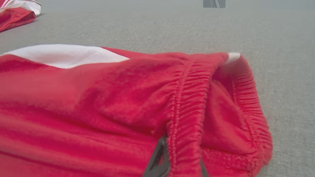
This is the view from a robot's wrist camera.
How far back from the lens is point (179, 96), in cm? 9.0 centimetres.
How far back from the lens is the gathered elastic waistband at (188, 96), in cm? 8.8 centimetres.
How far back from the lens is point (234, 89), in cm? 12.6 centimetres.
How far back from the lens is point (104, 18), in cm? 34.9 centimetres.
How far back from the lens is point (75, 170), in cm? 11.7 centimetres.
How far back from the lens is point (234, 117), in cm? 11.0 centimetres.
